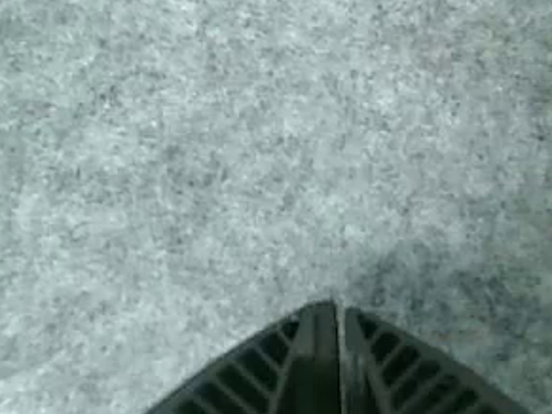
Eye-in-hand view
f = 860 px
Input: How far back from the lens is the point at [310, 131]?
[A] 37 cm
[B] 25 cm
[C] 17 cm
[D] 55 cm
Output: [C] 17 cm
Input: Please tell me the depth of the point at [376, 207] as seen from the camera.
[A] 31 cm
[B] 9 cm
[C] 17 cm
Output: [C] 17 cm
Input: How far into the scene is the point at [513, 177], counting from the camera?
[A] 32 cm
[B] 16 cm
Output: [B] 16 cm
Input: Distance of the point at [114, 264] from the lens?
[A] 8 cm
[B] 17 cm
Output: [B] 17 cm
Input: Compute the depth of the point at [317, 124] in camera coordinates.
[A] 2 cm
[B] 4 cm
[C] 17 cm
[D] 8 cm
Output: [C] 17 cm
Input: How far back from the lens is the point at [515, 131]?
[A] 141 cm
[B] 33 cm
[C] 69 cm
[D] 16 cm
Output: [D] 16 cm
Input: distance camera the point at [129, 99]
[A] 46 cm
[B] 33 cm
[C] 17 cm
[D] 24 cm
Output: [C] 17 cm
